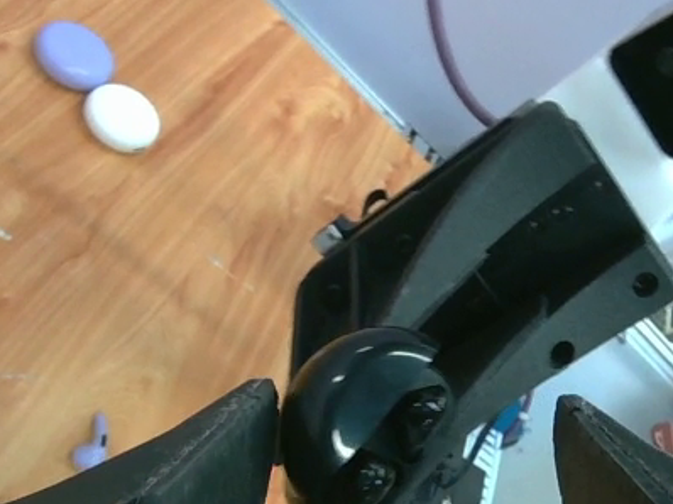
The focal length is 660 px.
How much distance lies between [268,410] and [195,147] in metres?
0.418

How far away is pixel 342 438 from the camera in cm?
13.3

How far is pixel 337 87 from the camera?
0.683 m

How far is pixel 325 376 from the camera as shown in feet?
0.444

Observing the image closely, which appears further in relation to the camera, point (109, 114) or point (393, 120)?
point (393, 120)

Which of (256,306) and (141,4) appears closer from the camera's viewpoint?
(256,306)

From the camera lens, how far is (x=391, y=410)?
142 mm

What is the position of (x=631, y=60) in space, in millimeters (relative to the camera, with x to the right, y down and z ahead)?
(86, -56, 188)

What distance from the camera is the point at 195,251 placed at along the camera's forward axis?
0.483 m

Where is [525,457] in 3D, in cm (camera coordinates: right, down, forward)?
(18.1, 19.7, 60.5)

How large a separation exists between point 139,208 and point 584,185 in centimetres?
34.7

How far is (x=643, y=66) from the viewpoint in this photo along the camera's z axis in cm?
18.6

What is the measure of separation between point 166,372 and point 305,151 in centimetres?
25.8

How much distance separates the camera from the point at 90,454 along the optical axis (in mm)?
367

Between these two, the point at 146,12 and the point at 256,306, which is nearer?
the point at 256,306

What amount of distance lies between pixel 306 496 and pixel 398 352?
0.036m

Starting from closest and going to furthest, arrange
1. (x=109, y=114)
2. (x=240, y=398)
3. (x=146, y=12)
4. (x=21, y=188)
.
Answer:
(x=240, y=398), (x=21, y=188), (x=109, y=114), (x=146, y=12)

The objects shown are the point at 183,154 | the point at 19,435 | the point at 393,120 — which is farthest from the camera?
the point at 393,120

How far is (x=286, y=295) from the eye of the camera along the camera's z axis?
1.694 ft

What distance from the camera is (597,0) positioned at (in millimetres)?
653

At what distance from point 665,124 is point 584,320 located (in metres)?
0.065

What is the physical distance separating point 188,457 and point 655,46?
0.163 metres

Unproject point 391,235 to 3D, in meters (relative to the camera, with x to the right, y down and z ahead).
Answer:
(0.017, -0.005, 0.206)
